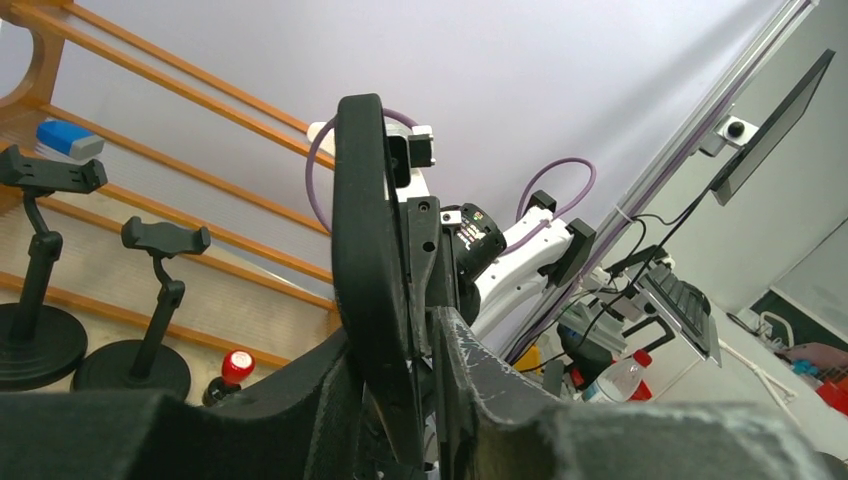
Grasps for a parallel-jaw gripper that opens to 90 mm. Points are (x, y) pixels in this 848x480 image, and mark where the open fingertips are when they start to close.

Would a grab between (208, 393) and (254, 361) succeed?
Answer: Yes

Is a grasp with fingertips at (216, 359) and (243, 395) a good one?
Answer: Yes

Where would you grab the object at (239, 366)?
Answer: [[210, 366], [254, 384]]

